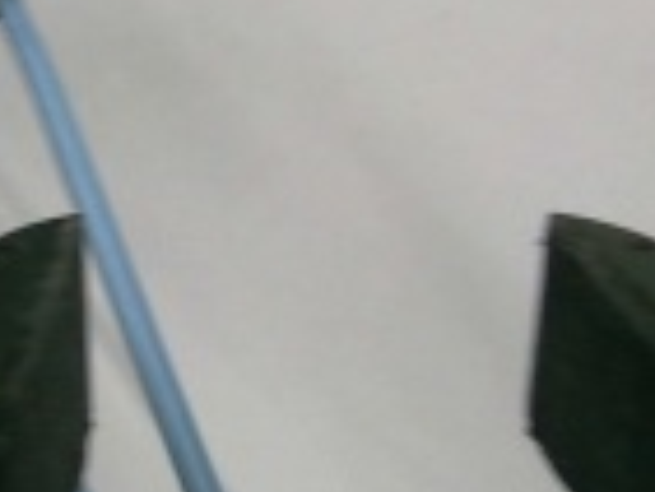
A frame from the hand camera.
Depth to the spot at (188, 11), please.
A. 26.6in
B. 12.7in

B

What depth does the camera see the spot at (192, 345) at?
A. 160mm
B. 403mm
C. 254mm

C

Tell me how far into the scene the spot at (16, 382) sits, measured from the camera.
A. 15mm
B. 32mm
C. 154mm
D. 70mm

D

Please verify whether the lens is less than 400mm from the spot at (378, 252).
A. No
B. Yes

B

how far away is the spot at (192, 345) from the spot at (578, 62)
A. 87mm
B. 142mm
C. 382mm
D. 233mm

B

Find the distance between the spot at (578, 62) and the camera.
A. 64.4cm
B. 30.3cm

B

